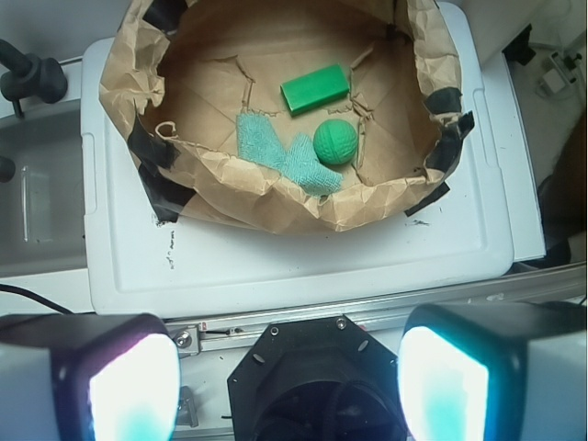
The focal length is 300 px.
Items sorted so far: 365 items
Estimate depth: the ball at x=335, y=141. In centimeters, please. Approximately 26.6 centimetres
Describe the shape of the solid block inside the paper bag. It is a rectangular block.
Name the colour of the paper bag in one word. Brown
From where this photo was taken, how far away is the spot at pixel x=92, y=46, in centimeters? Approximately 30.3 centimetres
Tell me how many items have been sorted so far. So far, 365 items have been sorted.
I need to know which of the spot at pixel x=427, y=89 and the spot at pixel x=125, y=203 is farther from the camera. The spot at pixel x=125, y=203
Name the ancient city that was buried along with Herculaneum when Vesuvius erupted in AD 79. Pompeii
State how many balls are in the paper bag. One ball
